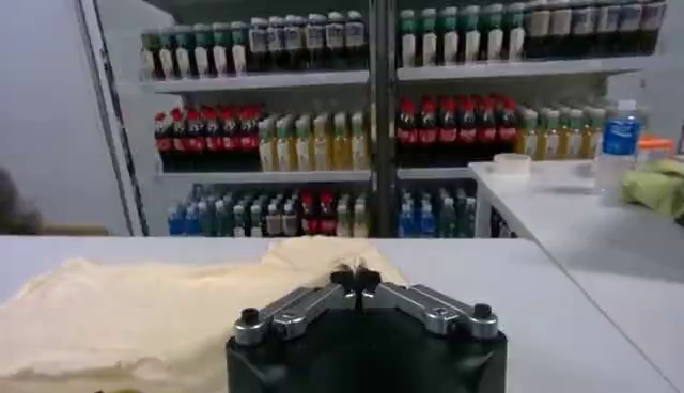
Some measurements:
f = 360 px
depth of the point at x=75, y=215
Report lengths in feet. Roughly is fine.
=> 7 feet
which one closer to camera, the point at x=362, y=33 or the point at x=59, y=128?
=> the point at x=362, y=33
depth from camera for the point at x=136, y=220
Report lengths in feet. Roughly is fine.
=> 7 feet
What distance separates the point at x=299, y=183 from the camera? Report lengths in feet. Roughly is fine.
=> 5 feet
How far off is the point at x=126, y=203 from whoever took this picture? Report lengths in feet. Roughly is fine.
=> 7 feet
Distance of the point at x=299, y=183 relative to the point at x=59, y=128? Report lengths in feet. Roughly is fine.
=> 5 feet
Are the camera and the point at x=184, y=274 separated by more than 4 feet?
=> no
